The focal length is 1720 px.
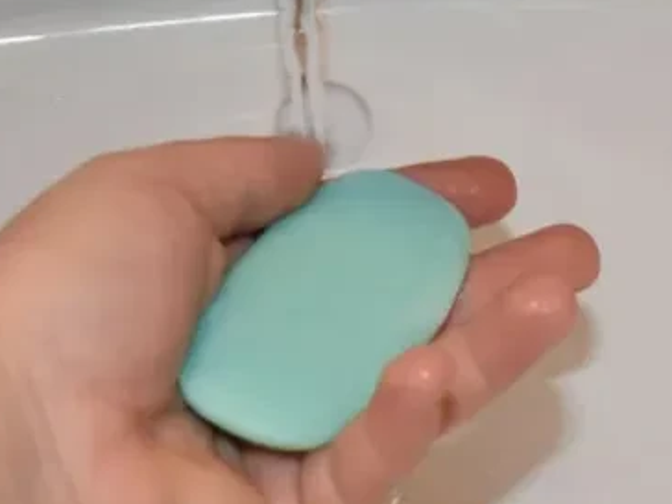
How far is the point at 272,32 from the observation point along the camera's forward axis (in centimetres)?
51

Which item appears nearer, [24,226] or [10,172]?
[24,226]

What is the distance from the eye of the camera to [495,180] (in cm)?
47

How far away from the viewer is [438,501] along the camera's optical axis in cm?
54

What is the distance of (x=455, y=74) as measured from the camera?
0.51 metres

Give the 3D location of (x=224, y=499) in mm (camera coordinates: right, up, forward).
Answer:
(-27, -61, 430)

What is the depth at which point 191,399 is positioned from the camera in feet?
1.38

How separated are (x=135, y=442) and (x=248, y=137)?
9 centimetres

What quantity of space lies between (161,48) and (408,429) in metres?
0.16

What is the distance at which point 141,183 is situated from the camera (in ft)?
1.43

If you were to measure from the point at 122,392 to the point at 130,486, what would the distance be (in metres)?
0.02

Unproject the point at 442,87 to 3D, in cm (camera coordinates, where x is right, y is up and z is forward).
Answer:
(3, 5, 51)

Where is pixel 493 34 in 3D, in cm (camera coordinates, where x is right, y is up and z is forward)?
(5, 6, 50)

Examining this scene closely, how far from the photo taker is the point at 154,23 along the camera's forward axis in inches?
19.9

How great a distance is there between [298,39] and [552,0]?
76mm

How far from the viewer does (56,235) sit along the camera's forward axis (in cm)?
43

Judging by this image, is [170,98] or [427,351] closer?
[427,351]

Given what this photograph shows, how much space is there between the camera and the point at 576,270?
442 mm

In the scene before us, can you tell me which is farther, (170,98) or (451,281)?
(170,98)

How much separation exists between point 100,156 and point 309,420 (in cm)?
10
